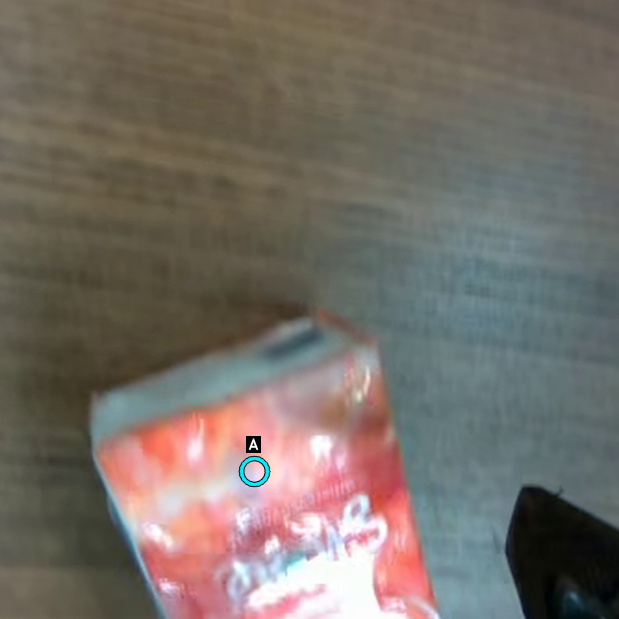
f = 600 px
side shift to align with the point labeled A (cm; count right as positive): +0.6
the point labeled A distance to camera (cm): 9.8
